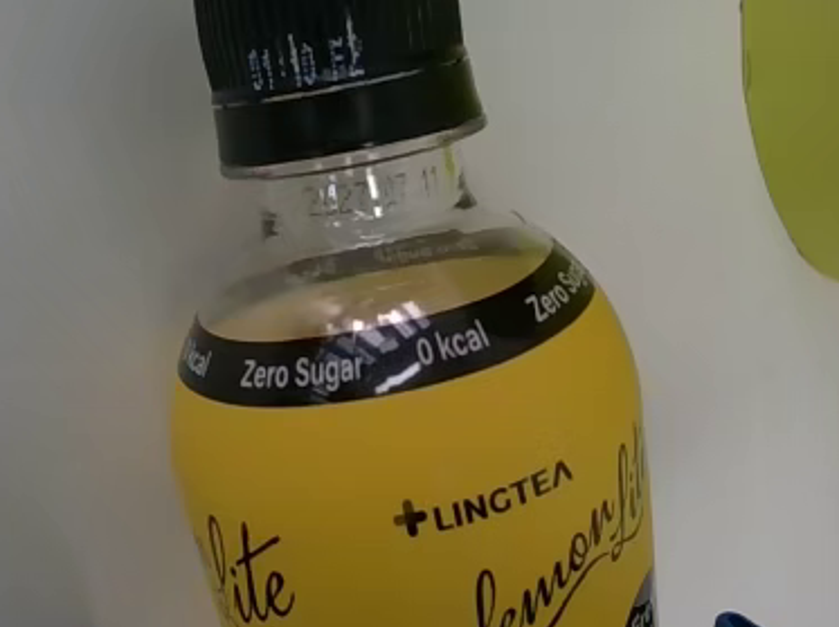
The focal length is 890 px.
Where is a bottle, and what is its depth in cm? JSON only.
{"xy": [415, 488], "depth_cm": 9.2}
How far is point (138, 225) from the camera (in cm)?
12.9
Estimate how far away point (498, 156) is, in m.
0.164
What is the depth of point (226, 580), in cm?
10.9
